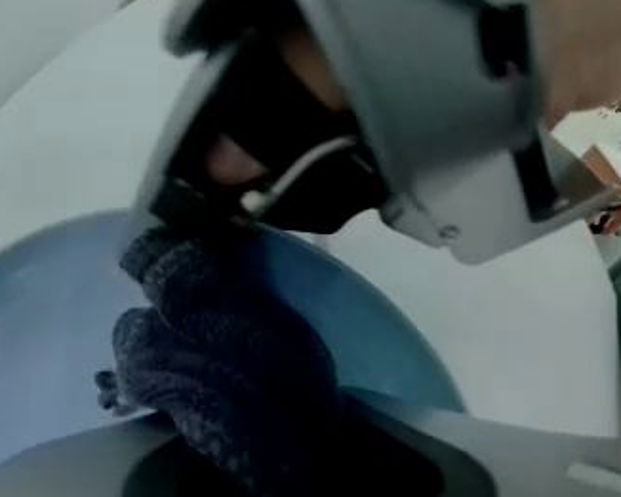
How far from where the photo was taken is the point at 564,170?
3.52 inches

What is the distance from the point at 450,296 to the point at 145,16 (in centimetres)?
51.2

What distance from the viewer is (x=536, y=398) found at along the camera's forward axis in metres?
0.19

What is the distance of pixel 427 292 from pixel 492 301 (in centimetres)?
5.7

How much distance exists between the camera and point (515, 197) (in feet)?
0.29

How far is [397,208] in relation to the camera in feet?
0.31

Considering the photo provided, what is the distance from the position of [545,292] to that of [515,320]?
0.154 ft

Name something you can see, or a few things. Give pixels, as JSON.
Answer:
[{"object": "dark knitted cloth", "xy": [220, 355]}]

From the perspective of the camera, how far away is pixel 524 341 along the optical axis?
0.656 feet

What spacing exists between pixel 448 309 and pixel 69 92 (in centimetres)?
41.0

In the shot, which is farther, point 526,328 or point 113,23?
point 113,23

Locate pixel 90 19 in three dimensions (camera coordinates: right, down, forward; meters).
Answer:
(-0.443, -0.469, 0.399)

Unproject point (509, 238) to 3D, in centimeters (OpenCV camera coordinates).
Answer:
(7.7, -0.4, 9.9)

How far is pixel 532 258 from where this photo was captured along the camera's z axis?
0.731ft

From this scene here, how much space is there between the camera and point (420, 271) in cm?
21.0

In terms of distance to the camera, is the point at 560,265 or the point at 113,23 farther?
the point at 113,23

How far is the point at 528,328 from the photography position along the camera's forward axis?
0.20 m
